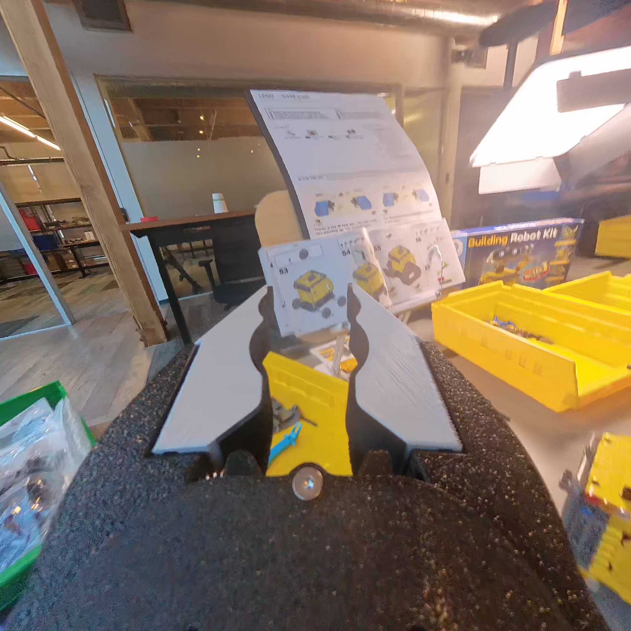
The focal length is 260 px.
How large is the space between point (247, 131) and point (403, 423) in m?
4.133

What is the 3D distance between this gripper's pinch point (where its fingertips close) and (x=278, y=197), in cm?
30.0

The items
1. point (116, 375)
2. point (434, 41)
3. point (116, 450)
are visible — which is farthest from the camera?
point (434, 41)

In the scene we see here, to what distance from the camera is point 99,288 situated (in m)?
4.880

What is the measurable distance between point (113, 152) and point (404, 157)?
11.856 feet

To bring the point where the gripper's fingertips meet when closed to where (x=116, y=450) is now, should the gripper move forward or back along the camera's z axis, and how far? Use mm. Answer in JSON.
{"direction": "back", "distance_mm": 91}

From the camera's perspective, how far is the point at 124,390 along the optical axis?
1.773 metres

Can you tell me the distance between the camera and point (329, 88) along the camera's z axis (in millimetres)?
3415

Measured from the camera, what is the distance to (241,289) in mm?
2157

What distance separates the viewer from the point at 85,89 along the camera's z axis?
261.0 cm

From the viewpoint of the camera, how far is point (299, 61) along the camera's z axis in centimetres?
318.9

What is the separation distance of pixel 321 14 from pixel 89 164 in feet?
8.146

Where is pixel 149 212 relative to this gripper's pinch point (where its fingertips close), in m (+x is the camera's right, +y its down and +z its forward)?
(-1.969, -1.203, 2.985)

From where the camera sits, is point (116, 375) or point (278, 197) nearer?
point (278, 197)

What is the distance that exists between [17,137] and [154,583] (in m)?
7.270

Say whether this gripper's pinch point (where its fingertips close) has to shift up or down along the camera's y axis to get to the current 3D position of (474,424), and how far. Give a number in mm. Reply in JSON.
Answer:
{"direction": "down", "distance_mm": 42}

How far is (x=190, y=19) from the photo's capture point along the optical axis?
271.4 centimetres

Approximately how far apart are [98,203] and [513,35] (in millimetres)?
2957

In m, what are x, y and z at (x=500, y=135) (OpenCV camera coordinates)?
(0.382, -0.370, 0.545)

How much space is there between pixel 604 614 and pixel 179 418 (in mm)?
379

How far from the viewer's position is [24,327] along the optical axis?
328.9 cm

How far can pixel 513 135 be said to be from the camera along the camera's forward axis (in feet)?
1.800

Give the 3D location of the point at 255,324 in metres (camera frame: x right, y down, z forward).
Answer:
(-0.023, 0.003, 0.102)

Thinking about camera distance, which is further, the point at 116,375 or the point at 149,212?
the point at 149,212

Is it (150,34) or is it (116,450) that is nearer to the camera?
(116,450)

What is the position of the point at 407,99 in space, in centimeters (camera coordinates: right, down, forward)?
(140.1, -328.3, 402.3)

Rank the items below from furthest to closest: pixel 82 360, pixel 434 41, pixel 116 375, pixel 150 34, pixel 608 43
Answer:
pixel 434 41
pixel 150 34
pixel 82 360
pixel 116 375
pixel 608 43
